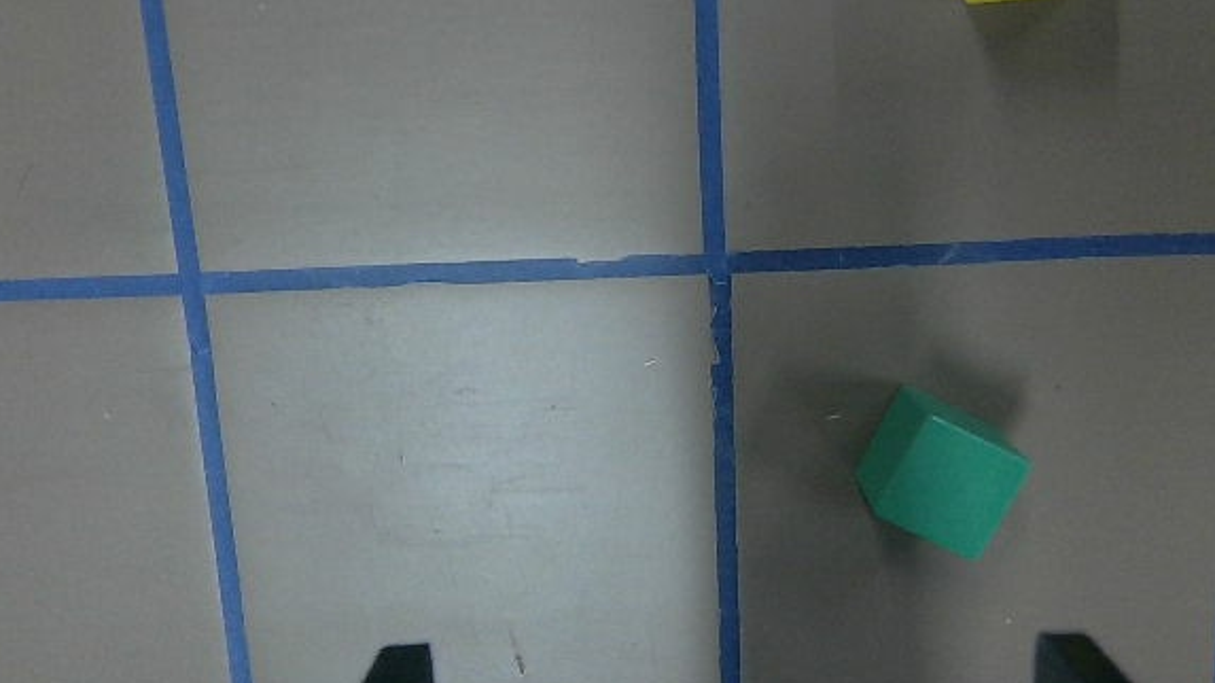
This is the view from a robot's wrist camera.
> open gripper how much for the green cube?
6.2 centimetres
